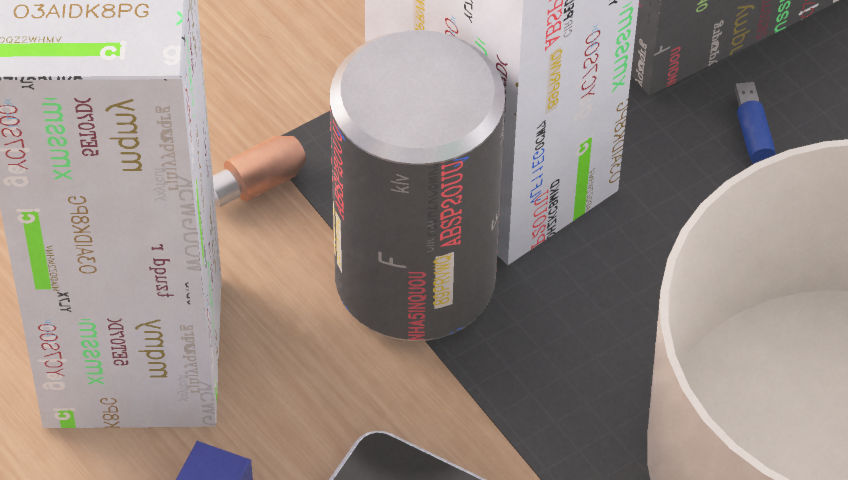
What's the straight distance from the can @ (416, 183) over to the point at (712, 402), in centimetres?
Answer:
roughly 15.9 centimeters
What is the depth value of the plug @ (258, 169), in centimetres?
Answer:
roughly 109.0 centimeters
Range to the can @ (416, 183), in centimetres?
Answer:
roughly 97.3 centimeters
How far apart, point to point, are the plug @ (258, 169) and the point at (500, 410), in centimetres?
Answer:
roughly 14.8 centimeters
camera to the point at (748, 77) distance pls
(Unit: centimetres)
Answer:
roughly 114.7 centimeters
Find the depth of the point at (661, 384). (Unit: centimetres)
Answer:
roughly 96.3 centimeters
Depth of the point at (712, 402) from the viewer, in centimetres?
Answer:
roughly 103.8 centimeters
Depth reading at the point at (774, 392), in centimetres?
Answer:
roughly 104.1 centimeters
